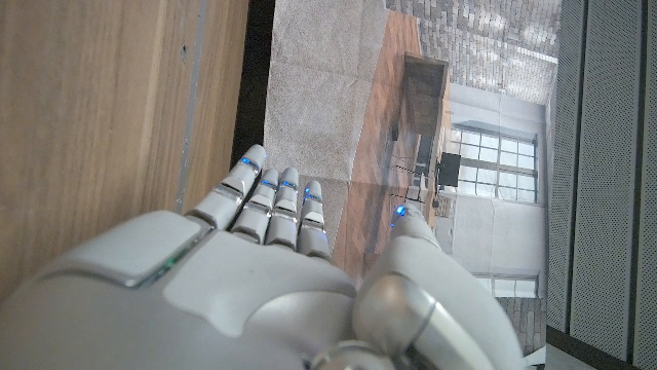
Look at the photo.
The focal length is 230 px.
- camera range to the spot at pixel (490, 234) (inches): 23
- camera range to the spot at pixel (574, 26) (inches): 45
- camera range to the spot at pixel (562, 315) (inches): 44
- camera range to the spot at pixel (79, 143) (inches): 5
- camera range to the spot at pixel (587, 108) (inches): 42
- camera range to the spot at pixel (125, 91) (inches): 6
